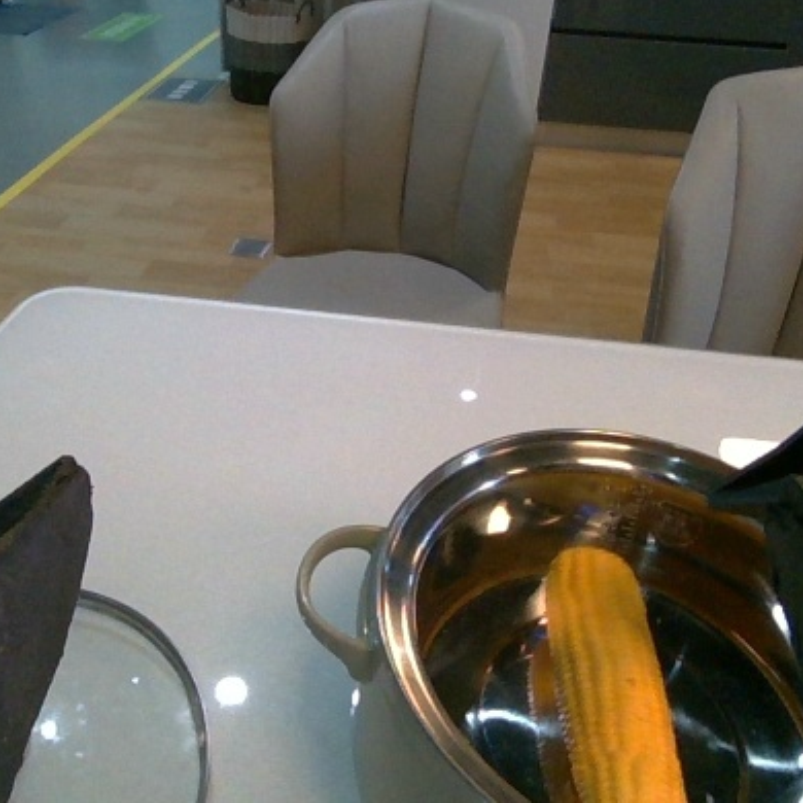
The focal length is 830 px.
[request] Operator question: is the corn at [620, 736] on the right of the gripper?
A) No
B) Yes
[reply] B) Yes
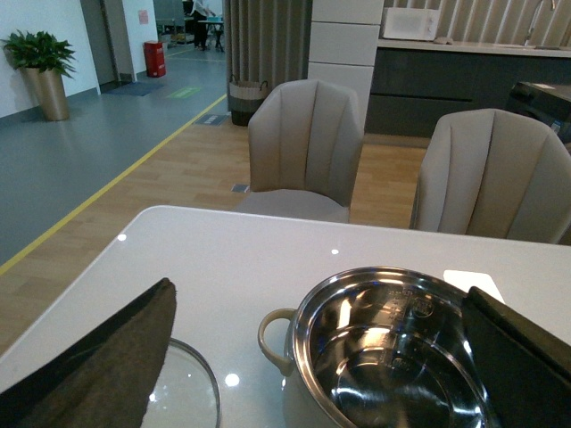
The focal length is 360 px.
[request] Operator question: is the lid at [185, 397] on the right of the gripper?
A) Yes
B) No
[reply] B) No
